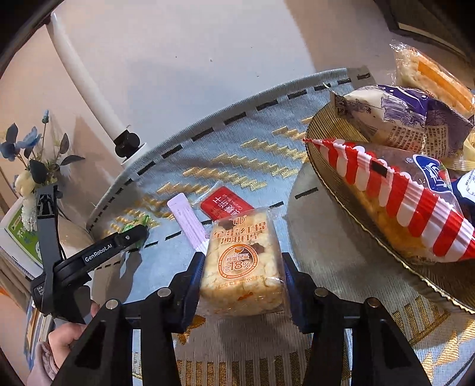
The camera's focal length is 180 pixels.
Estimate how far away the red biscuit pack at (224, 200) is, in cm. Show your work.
True span ≈ 4.6 cm
Endpoints: (199, 208), (239, 196)
Span in the image = sqrt((239 - 199)^2 + (208 - 196)^2) = 42 px
Depth = focal length * true span / span in the image = 180 * 4.6 / 42 = 19.7 cm
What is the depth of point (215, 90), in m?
0.22
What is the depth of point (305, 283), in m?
0.08
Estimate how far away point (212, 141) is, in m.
0.20
